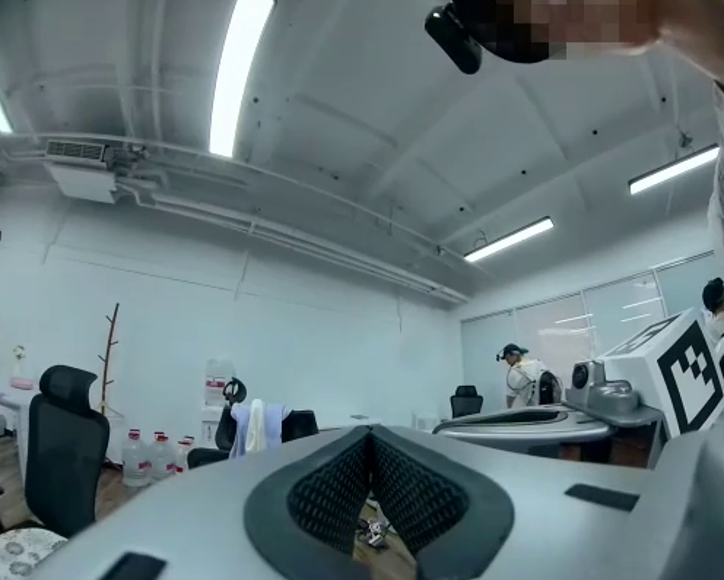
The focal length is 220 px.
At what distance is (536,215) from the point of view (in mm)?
2756

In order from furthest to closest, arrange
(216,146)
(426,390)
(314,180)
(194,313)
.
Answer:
(426,390)
(314,180)
(194,313)
(216,146)

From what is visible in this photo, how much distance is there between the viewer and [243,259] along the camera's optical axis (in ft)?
8.26

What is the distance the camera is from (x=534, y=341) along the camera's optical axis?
2.68 meters

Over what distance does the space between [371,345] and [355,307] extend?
0.59 m

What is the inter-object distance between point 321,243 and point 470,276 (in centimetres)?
292.8

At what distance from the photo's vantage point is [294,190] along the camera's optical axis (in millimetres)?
2678

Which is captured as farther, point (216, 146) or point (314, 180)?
point (314, 180)

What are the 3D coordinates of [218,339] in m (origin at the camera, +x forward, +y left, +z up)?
(2.076, 1.540, -0.497)

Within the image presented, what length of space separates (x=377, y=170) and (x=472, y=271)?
2.56 meters

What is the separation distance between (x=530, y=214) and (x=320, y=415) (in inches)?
158.29

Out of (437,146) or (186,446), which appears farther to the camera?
(437,146)

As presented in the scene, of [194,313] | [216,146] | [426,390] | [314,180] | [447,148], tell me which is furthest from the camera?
[426,390]

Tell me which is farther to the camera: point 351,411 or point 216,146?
point 351,411

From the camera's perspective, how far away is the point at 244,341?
2218 millimetres

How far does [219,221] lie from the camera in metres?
2.10

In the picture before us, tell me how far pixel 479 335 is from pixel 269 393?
3386mm

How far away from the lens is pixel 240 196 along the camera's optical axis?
2.56m

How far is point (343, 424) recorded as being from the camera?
207.5cm

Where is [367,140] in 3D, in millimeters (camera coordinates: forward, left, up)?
(2341, -55, 1721)

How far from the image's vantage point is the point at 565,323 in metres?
2.38

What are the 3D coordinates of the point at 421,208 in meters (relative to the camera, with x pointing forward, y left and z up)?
(3.256, -0.890, 1.258)

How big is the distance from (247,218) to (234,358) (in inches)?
58.05
